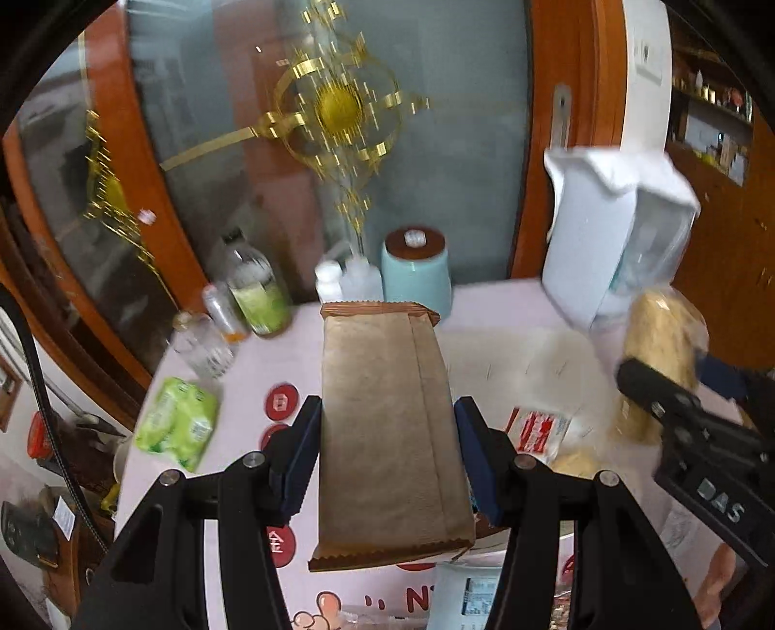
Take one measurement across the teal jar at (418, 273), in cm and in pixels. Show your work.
True size ≈ 9.7 cm
Opposite edges: (382, 277), (448, 270)
Size in the image = √((448 - 382)² + (277 - 270)²) = 66 px
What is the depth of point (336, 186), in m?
0.421
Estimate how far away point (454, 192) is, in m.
0.451
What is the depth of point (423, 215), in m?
0.479
